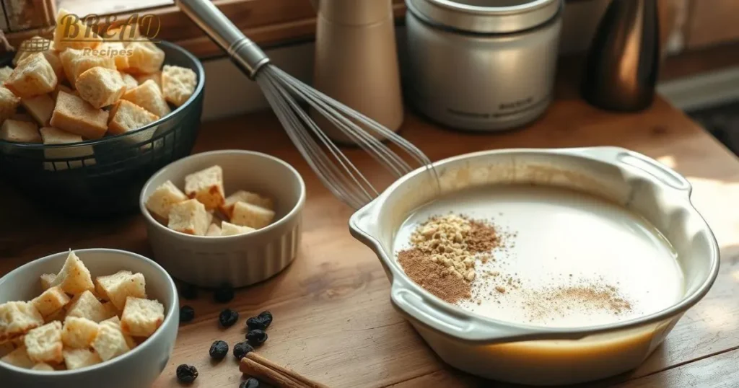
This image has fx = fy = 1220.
From this photo, how wide is the bowl of bread cubes located at (224,216)?
A. 16.8 cm B. 10.7 cm
B.
What's the physical length of the bread cube located at (79,117)?
A. 3.8 cm B. 8.2 cm C. 5.5 cm
A.
Tell me the distance between the camera and the milk mixture in dish.
A. 271.2 cm B. 84.0 cm C. 150.9 cm D. 487.3 cm
B.
what is distance of the bowl of bread cubes located at (224,216) to the camera
A. 86.8 cm B. 48.8 cm C. 27.5 cm D. 15.4 cm
A.
Length of the milk mixture in dish (longest side)?
A. 3.4 cm B. 11.0 cm C. 6.1 cm D. 19.7 cm
D.
